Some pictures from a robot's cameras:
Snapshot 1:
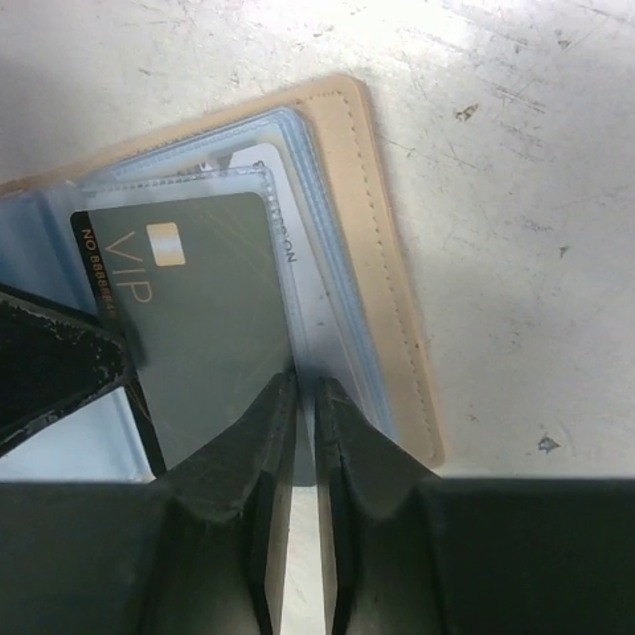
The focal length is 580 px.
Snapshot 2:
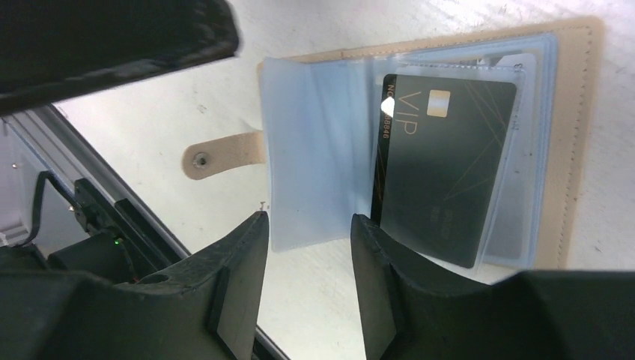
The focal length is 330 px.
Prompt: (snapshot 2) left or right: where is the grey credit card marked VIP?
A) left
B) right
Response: B

